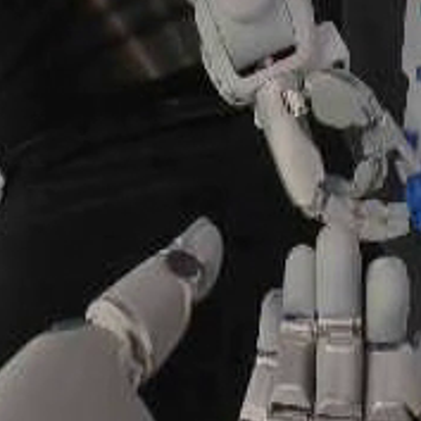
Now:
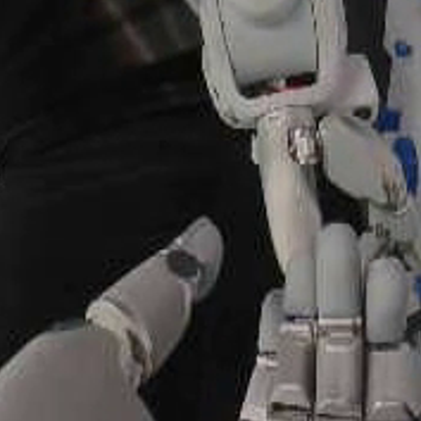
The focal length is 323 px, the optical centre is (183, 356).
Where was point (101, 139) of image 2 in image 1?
[107, 154]
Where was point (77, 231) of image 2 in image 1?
[85, 248]
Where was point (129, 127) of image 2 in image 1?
[136, 142]
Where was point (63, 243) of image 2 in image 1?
[71, 260]
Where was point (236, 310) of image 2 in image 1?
[248, 326]
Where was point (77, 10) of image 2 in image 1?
[82, 25]
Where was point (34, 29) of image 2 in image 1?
[40, 45]
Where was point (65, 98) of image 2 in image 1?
[71, 114]
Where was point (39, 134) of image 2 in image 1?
[45, 149]
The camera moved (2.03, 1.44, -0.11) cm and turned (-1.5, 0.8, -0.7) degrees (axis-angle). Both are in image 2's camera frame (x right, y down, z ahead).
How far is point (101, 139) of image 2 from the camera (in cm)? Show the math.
Match in image 1: (107, 154)
Lens distortion: too large to triangulate
Estimated depth ≈ 129.6 cm
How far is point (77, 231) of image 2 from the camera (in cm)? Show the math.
Match in image 1: (85, 248)
Lens distortion: too large to triangulate
Estimated depth ≈ 107.2 cm
